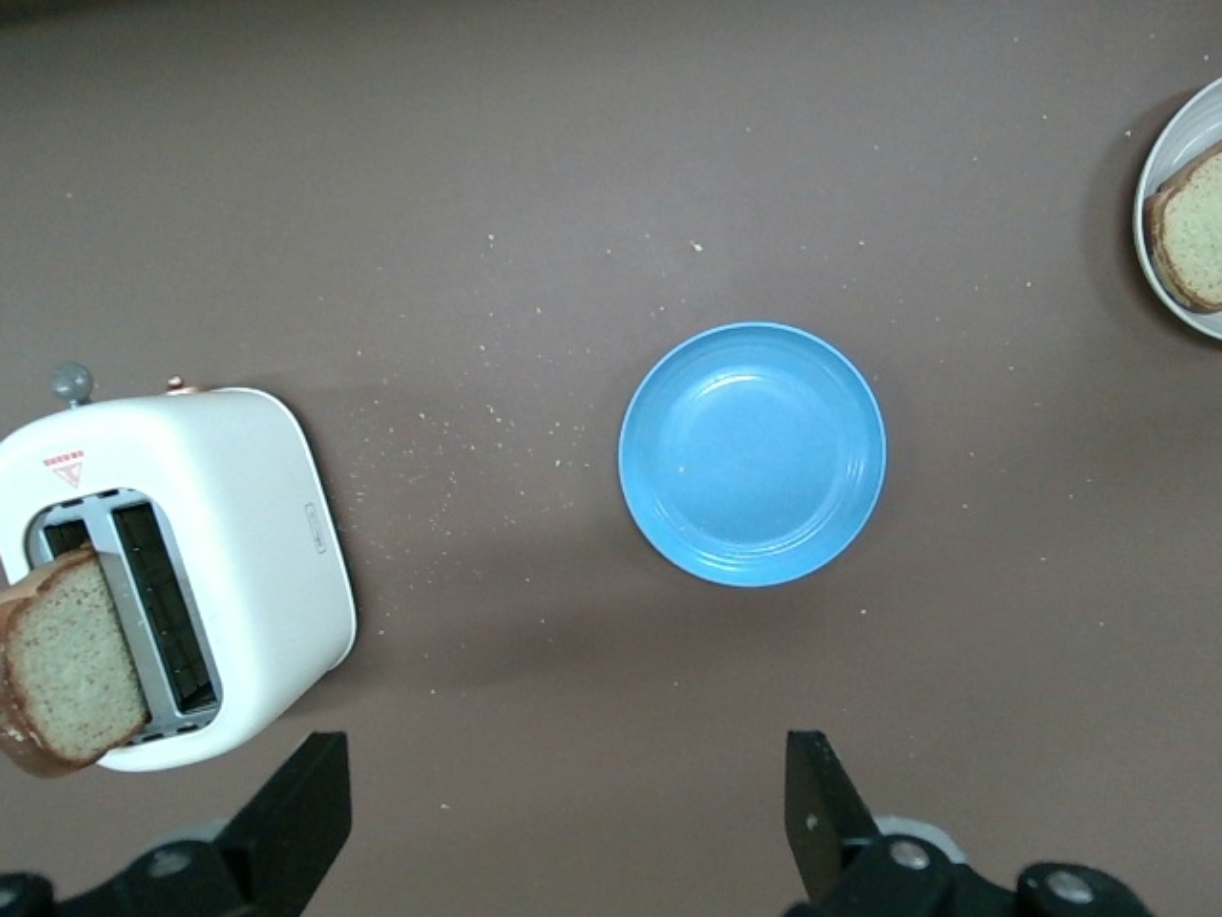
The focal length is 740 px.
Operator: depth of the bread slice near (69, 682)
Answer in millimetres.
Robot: approximately 390 millimetres
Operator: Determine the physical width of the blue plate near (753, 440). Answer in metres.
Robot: approximately 0.197 metres
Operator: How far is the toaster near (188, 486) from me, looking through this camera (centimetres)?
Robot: approximately 42.1 centimetres
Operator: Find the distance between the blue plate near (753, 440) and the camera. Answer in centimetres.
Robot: approximately 56.4 centimetres
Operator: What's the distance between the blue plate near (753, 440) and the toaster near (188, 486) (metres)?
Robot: approximately 0.379 metres
